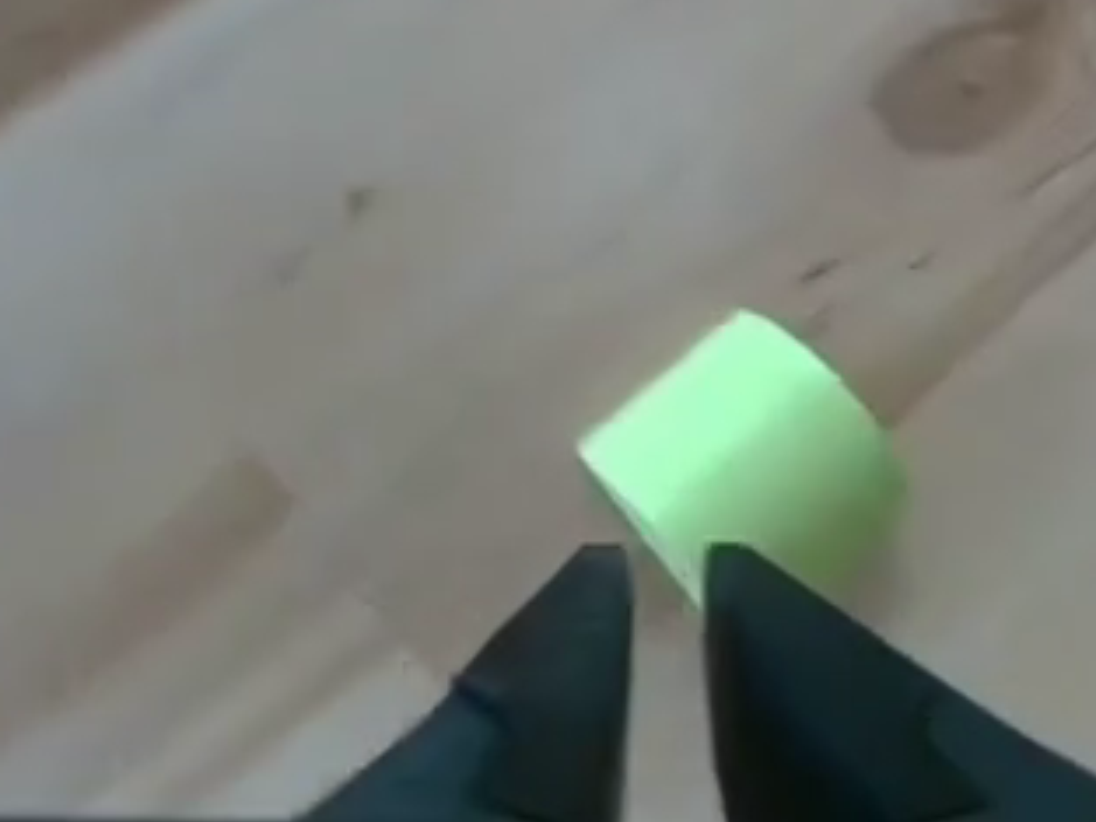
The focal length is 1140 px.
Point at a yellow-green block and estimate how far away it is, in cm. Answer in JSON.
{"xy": [737, 459], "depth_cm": 12.9}
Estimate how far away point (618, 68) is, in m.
0.145
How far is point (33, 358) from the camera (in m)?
0.126
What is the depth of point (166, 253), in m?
0.131
